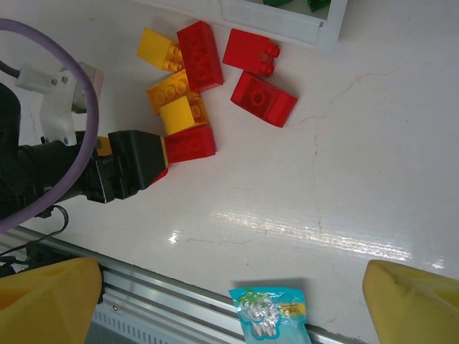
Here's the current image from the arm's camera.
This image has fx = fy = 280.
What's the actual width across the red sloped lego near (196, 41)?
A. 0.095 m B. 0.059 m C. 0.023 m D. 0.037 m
D
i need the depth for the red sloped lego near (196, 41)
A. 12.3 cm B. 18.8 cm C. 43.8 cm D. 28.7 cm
D
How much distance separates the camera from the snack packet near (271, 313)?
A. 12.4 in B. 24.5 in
A
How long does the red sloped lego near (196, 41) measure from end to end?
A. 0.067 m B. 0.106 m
A
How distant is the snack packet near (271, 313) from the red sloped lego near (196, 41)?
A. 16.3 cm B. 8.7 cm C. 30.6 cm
C
